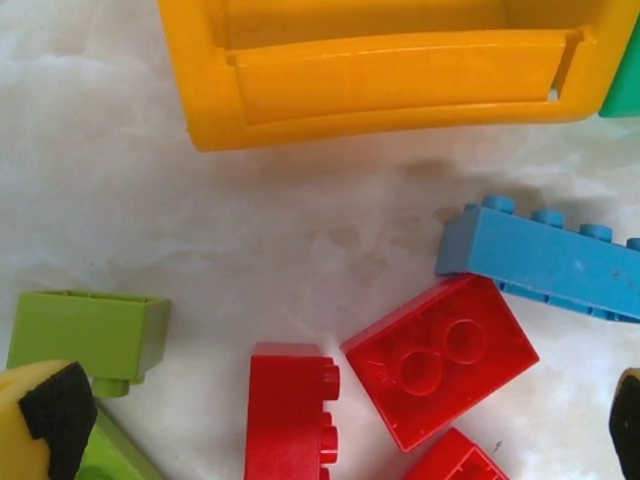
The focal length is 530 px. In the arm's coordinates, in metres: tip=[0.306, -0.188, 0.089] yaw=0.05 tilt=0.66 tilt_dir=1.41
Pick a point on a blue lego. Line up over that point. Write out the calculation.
Blue lego: at (539, 261)
Going straight down, the gripper lands at: (320, 361)
Error right in the image ≈ 0.060 m
Error up in the image ≈ 0.027 m
Image right, in the arm's axes = (cos(yaw), sin(yaw)) = (cos(0.05), sin(0.05)) = (0.999, 0.050)
Image up, in the arm's axes = (-sin(yaw), cos(yaw)) = (-0.050, 0.999)
Move = error right × image right + error up × image up = 0.060 × (0.999, 0.050) + 0.027 × (-0.050, 0.999) = (0.059, 0.030) m
New position = tip + move = (0.306, -0.188) + (0.059, 0.030) = (0.365, -0.158) m
Length of the move = √(0.059² + 0.030²) = 0.066 m
Lined up before the move (within 0.02 m)? 0.066 ≥ 0.02, so no
